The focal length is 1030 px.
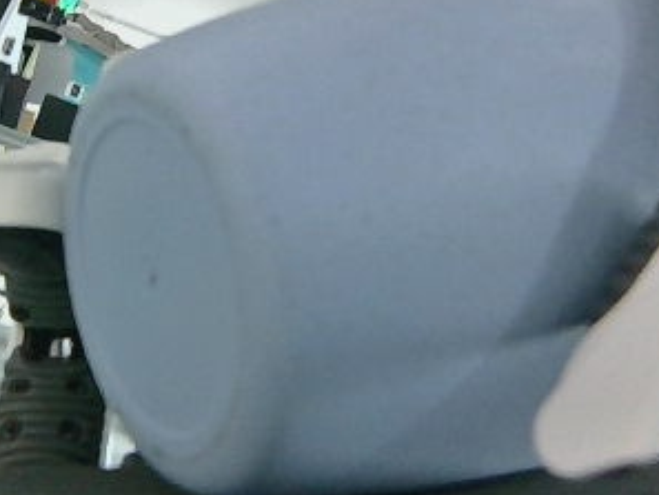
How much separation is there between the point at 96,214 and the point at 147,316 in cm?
1.6

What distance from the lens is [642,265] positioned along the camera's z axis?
0.111 meters

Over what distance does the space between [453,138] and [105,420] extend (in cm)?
9.5

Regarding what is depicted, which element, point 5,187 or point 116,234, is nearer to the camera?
point 116,234

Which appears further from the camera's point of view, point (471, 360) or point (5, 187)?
point (5, 187)

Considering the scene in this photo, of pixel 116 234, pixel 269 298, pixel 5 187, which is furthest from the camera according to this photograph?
pixel 5 187

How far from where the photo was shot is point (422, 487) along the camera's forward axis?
0.111m

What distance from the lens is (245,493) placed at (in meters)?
0.104

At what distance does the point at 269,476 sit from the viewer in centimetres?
10.4

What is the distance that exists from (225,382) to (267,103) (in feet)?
0.095

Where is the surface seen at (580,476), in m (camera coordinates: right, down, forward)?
(0.021, 0.019, 0.090)

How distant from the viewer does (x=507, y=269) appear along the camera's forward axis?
0.107 m

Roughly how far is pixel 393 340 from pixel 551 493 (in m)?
0.020

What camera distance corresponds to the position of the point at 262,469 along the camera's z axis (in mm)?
104

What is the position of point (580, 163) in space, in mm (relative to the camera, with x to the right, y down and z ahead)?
(26, -9, 109)

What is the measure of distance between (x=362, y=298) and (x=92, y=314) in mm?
42

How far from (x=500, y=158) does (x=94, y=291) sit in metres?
0.053

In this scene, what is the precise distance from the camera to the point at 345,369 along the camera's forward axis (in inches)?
4.07

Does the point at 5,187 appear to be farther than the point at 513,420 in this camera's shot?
Yes

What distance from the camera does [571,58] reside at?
0.115 meters

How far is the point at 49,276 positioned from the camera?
180 millimetres

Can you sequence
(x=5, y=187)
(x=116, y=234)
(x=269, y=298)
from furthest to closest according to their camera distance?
1. (x=5, y=187)
2. (x=116, y=234)
3. (x=269, y=298)

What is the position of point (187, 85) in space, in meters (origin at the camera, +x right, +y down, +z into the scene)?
(-0.015, -0.017, 0.108)
